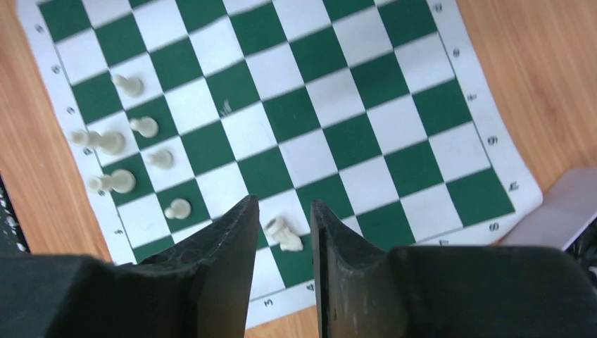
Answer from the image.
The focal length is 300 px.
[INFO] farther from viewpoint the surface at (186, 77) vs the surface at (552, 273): The surface at (186, 77)
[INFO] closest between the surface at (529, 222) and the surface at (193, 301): The surface at (193, 301)
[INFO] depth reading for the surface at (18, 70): 259 millimetres
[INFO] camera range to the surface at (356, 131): 238 millimetres
